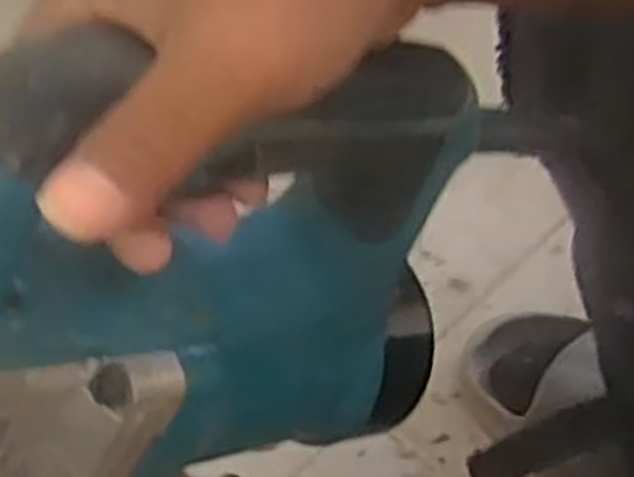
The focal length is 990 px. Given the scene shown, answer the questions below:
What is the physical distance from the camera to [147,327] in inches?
12.22

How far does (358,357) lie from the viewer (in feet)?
1.29

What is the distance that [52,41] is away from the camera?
0.24 meters

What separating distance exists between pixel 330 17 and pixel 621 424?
1.024ft

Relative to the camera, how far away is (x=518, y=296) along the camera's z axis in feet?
2.55

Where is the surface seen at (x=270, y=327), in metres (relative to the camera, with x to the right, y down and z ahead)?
(-0.017, 0.031, 0.347)

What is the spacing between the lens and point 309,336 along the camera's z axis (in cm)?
36.2

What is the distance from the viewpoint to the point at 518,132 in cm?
37.9

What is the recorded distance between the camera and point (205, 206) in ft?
0.97

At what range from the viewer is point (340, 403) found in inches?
16.04

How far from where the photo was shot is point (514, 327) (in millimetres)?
731

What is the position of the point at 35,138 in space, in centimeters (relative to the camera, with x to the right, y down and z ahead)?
(-6.7, -2.4, 23.1)

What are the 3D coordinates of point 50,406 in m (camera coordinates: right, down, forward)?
(-0.085, 0.054, 0.306)
